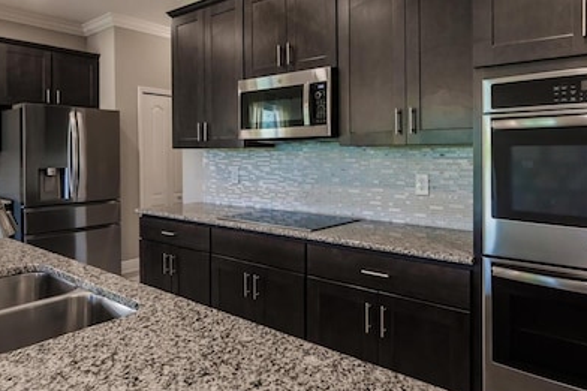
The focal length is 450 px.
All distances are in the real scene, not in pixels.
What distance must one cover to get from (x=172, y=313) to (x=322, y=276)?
129cm

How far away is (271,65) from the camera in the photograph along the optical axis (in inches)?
112

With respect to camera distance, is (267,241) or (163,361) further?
(267,241)

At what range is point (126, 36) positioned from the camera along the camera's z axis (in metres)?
4.75

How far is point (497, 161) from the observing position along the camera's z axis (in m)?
1.73

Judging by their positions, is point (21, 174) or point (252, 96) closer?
point (252, 96)

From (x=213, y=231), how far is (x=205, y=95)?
1047 mm

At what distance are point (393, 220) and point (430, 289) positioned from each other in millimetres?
794

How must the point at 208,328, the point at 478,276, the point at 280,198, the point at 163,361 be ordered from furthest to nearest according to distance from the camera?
the point at 280,198 > the point at 478,276 > the point at 208,328 > the point at 163,361

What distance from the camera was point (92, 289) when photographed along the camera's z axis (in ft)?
4.47

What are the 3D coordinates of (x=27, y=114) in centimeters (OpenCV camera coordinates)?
(-223, -68, 379)

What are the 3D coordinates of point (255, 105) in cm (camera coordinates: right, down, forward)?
(-25, -59, 295)

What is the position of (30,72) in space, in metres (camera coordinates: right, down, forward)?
(-2.49, -1.17, 4.26)

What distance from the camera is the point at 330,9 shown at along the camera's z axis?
100 inches

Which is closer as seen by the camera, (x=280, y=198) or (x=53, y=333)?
(x=53, y=333)

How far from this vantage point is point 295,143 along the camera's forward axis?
10.3 ft

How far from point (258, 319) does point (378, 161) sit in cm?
117

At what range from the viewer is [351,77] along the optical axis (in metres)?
2.49

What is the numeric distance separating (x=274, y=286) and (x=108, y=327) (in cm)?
155

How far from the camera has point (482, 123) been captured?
5.78 feet

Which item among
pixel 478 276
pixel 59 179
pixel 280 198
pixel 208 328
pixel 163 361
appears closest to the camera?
pixel 163 361

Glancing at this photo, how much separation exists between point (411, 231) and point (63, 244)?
3136 millimetres

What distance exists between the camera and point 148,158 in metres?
5.06
